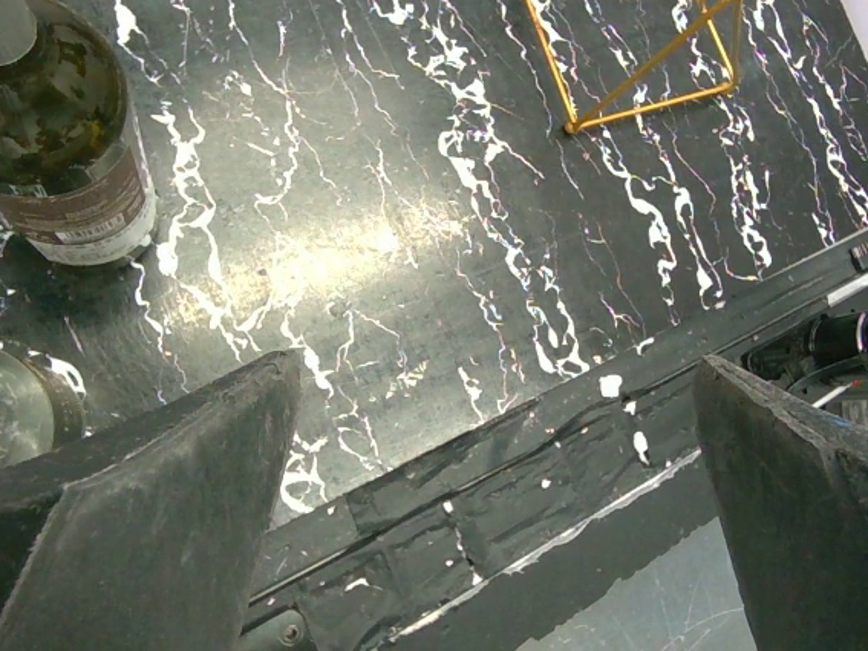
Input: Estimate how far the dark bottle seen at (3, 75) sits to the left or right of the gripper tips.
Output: Left by 16cm.
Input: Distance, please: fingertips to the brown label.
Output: 24cm.
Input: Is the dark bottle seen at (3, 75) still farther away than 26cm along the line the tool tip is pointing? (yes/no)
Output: No.
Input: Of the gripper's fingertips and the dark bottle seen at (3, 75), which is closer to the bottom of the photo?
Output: The gripper's fingertips.
